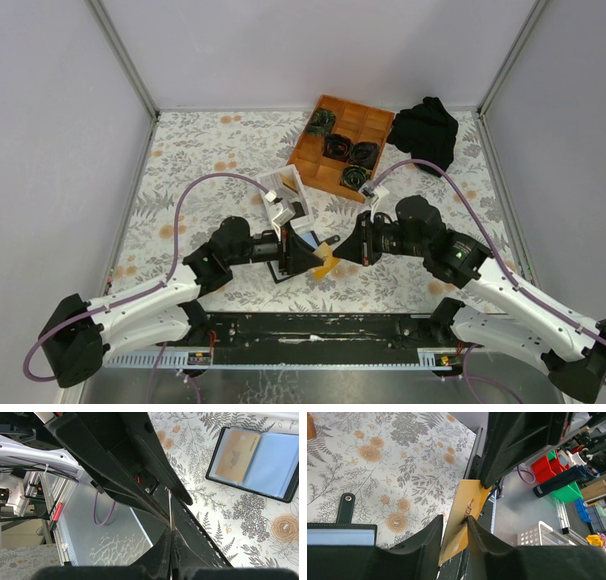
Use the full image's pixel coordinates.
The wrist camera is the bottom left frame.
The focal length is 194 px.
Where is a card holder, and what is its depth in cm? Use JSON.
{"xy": [274, 461], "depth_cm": 30.4}
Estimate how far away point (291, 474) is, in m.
0.288
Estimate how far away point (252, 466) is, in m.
0.326
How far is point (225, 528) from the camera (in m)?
0.356
